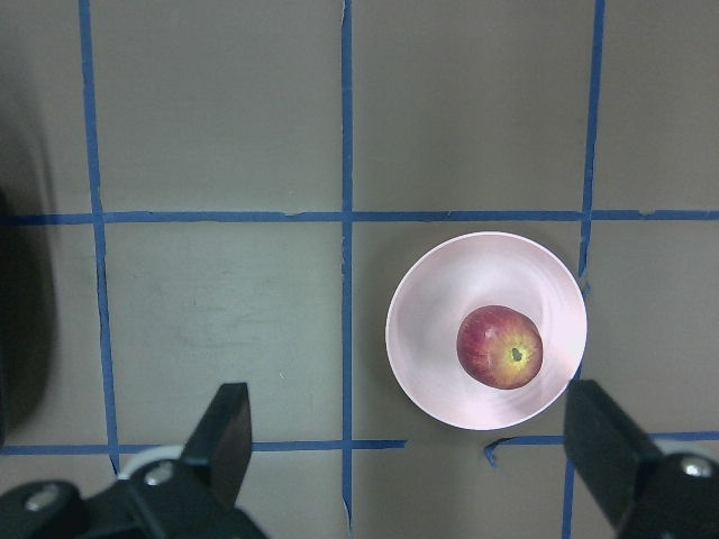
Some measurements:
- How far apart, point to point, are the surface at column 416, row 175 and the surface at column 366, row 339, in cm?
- Roughly 17.0 centimetres.
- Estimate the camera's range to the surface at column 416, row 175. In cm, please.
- Roughly 51.0 centimetres.
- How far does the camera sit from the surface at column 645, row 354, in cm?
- Roughly 54.8 centimetres.
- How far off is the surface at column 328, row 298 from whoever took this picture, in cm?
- Roughly 52.2 centimetres.
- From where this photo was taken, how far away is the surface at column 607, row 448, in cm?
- Roughly 11.7 centimetres.
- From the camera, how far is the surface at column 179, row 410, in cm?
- Roughly 53.1 centimetres.
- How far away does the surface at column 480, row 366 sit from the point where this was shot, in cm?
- Roughly 47.0 centimetres.
